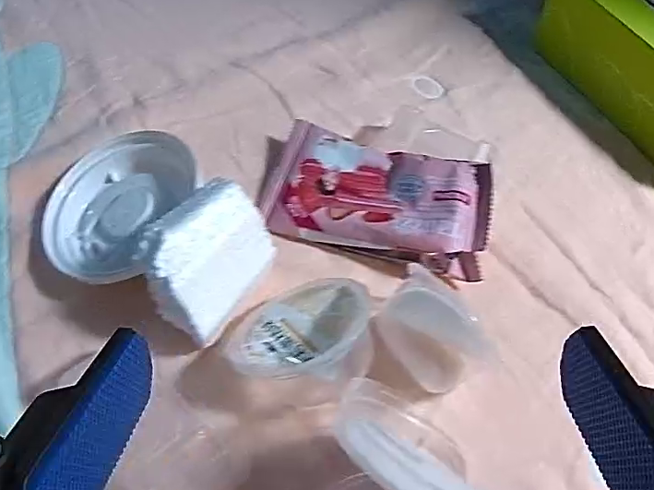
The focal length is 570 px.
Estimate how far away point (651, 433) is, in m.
0.075
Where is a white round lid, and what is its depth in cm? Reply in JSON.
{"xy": [130, 180], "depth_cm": 30.5}
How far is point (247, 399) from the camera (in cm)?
25.3
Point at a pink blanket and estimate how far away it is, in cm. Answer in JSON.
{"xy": [217, 17], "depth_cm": 44.3}
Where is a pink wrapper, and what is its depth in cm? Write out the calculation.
Position in the image: (340, 192)
Endpoints: (272, 173), (488, 224)
Span in pixels = sqrt((488 - 272)^2 + (224 - 173)^2) = 222 px
Real span: about 12.9 cm
Depth = focal length * real span / span in pixels = 570 * 12.9 / 222 = 33.1 cm
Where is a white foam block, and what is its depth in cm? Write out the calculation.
Position in the image: (207, 251)
Endpoints: (170, 210), (239, 301)
Span in pixels = sqrt((239 - 170)^2 + (301 - 210)^2) = 114 px
Real span: about 5.2 cm
Depth = focal length * real span / span in pixels = 570 * 5.2 / 114 = 26.0 cm
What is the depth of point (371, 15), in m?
0.487
